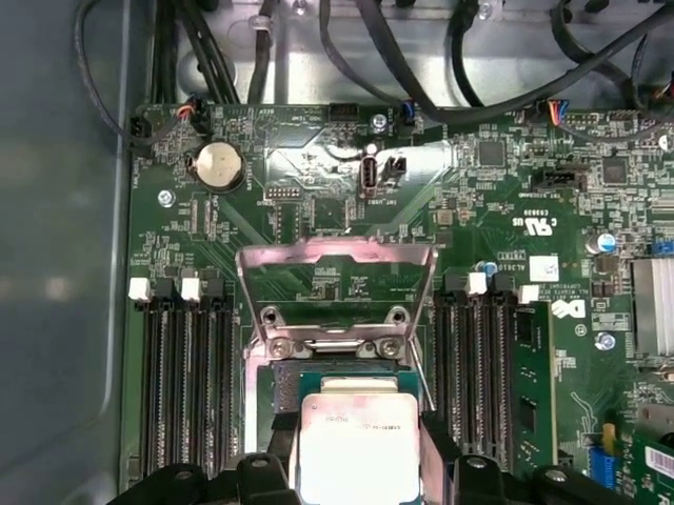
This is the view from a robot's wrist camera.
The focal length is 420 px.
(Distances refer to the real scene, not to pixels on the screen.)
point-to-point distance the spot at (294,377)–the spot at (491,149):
0.133 meters
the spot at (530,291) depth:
0.165 meters
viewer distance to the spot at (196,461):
0.174 meters
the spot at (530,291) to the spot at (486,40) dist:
0.131 meters
